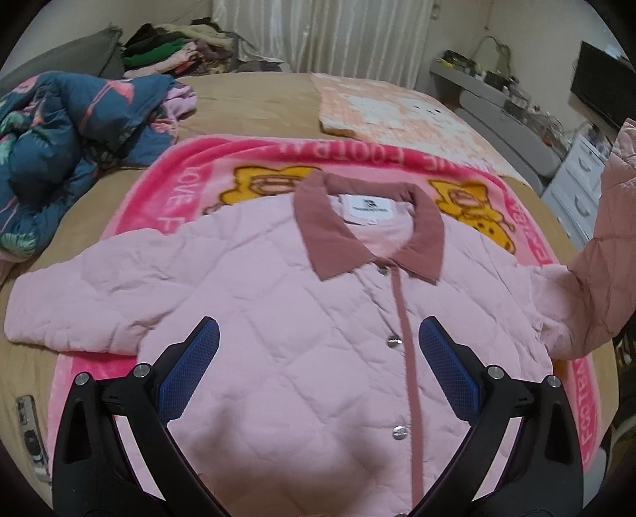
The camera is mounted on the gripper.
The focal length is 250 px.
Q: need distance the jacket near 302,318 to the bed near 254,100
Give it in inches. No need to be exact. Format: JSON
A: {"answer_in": 34}
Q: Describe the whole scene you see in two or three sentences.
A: A pale pink quilted jacket with a darker collar is spread out on a bright pink blanket with yellow cartoon figures, on top of a bed. Other bedding and a pile of folded clothes lie further back, near a pale curtain. Two black gripper arms with blue pads reach in from the bottom, and a white cabinet and a dark screen are on the right.
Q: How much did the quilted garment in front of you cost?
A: Can't tell from the photo.
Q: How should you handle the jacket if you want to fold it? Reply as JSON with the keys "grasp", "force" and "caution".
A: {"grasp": "pinch the fabric at the end of a sleeve or along the hem", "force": "gentle", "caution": "avoid pulling on the metal snaps and smooth out wrinkles as you fold"}
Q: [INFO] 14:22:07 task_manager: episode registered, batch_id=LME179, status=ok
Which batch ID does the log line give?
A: LME179
